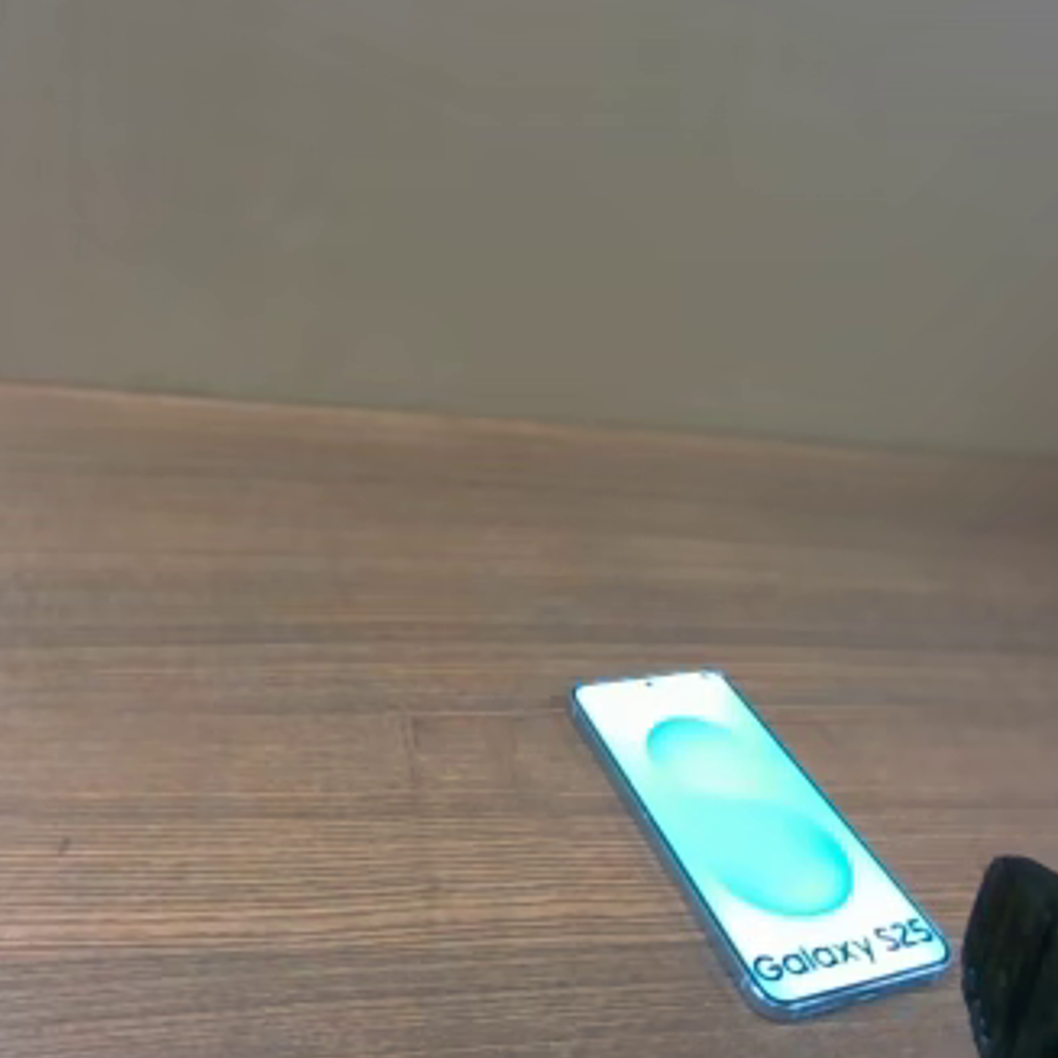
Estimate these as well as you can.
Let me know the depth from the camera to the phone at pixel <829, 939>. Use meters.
Its depth is about 0.316 m.

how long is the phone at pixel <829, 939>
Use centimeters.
I'd say 14.2 cm.

